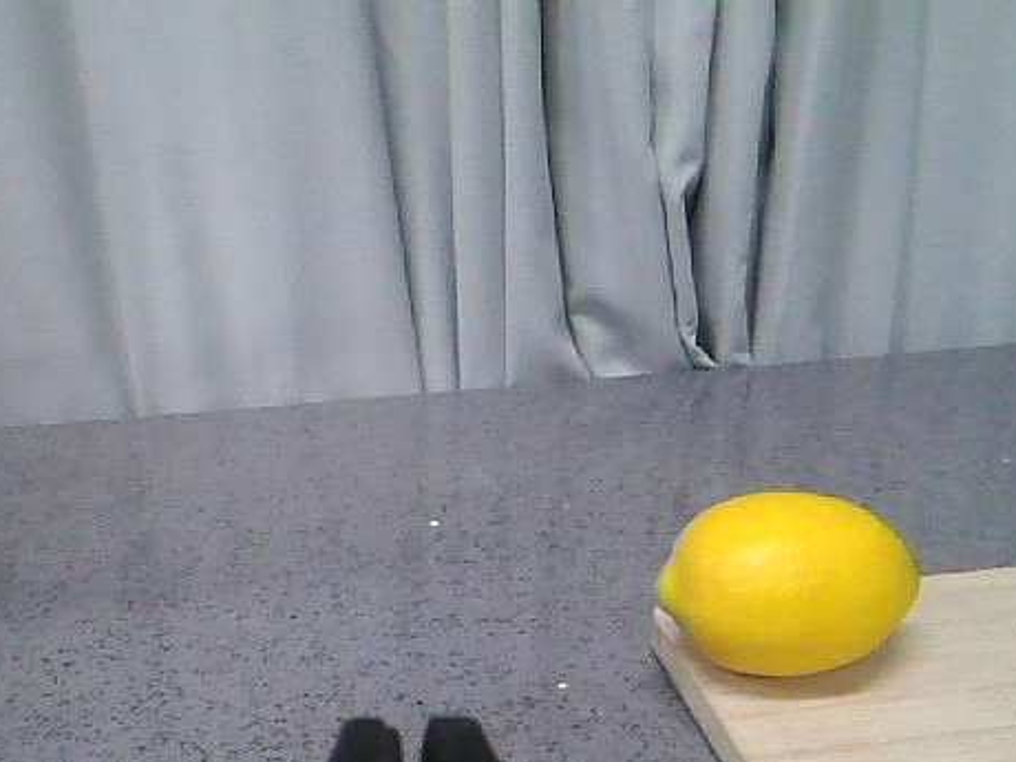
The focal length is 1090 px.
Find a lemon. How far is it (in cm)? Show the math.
Pixel: (787, 584)
Edges: (659, 583), (917, 583)
Size in the image = 917 − 659 = 258 px
Actual size ≈ 8.7 cm
Depth = focal length × actual size ÷ size in the image = 1090 × 8.7 ÷ 258 = 36.8 cm
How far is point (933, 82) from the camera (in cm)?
74.3
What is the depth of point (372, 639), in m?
0.472
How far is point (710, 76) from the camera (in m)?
0.680
